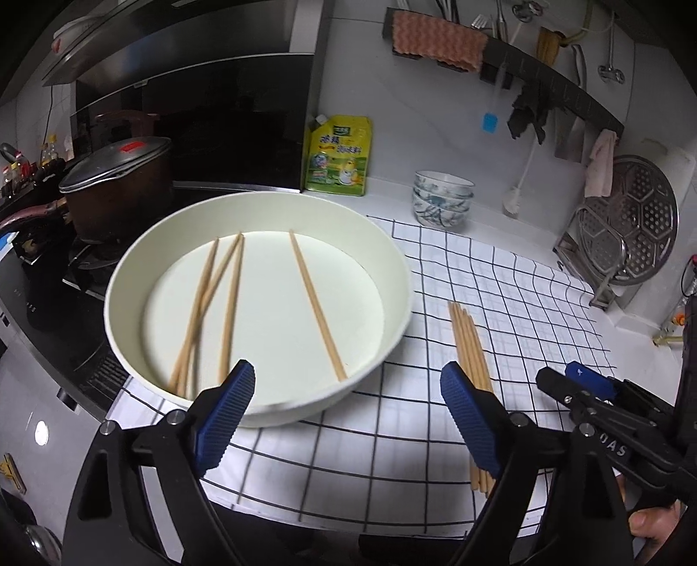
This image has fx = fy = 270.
(1) Estimate, in the real 3D scene, the distance from point x=184, y=115 to point x=483, y=316. I need it in cm.
Solution: The estimated distance from point x=483, y=316 to point x=184, y=115 is 70.5 centimetres.
(2) I'd like to know the distance between point x=170, y=302 and point x=465, y=123. I need it in cm.
Solution: The straight-line distance between point x=170, y=302 and point x=465, y=123 is 60.9 centimetres.
(3) What's the camera's distance to point x=184, y=115 (cm)?
Solution: Relative to the camera, point x=184, y=115 sits at a depth of 41.2 centimetres.
